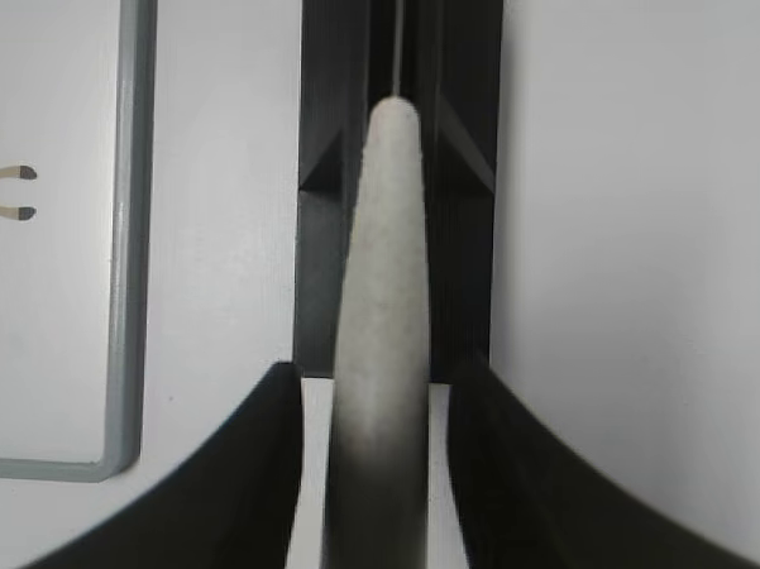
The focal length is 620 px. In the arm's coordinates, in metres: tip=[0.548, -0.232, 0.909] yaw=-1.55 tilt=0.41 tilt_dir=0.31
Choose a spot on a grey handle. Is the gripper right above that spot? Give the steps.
Grey handle: at (381, 318)
Where the gripper would land: (377, 410)
Offset right in the picture ≈ 0.002 m
Offset up in the picture ≈ 0.020 m
Picture right, in the arm's axes = (cos(yaw), sin(yaw)) = (cos(-1.55), sin(-1.55)) = (0.021, -1.000)
Picture up, in the arm's axes = (-sin(yaw), cos(yaw)) = (1.000, 0.021)
Move = offset right × picture right + offset up × picture up = 0.002 × (0.021, -1.000) + 0.020 × (1.000, 0.021) = (0.020, -0.002) m
Target = tip + move = (0.548, -0.232) + (0.020, -0.002) = (0.568, -0.234) m
Length of the move = √(0.020² + (-0.002)²) = 0.02010 m
Lined up (within 0.02 m)? 0.02010 ≥ 0.02, so no
